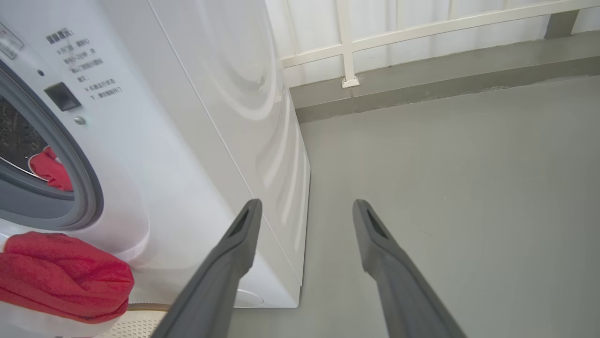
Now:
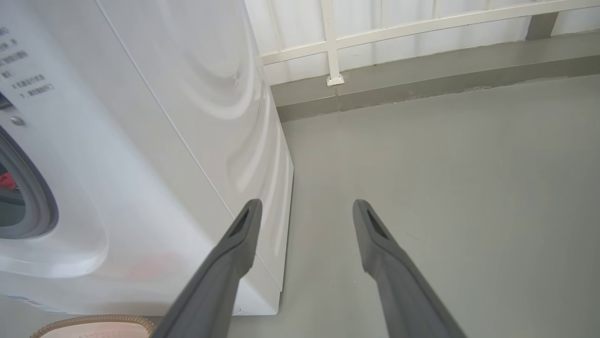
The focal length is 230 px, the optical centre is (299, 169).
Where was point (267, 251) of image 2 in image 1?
[289, 246]
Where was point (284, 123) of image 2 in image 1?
[301, 124]
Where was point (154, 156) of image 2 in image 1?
[200, 151]
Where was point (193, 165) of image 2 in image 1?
[229, 161]
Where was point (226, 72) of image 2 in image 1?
[253, 76]
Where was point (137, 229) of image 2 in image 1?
[178, 219]
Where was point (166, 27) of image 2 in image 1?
[207, 36]
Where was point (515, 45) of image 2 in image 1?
[533, 44]
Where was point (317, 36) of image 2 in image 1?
[333, 39]
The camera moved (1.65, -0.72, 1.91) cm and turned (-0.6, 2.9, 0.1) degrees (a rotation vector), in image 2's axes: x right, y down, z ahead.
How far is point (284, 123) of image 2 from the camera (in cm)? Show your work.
Match in image 1: (301, 124)
Lens distortion: small
With the camera's turn undone = (301, 124) rotated by (0.6, -2.9, -0.1) degrees = (289, 121)
Parallax in x = 289 − 284 = 5 px, too small to triangulate
Depth by eye ≈ 96.4 cm
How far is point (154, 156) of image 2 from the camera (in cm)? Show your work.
Match in image 1: (200, 151)
Lens distortion: small
With the camera's turn undone = (200, 151) rotated by (0.6, -2.9, -0.1) degrees = (186, 148)
Parallax in x = 186 − 154 = 32 px
Pixels from centre = 186 − 299 = -113 px
Depth = (focal length × move right − pixels from centre × move ahead) / parallax = (230 × 1.65 − (-113) × 1.91) / 32 = (379.5 − (-215.83)) / 32 = 595.33 / 32 = 18.6 cm
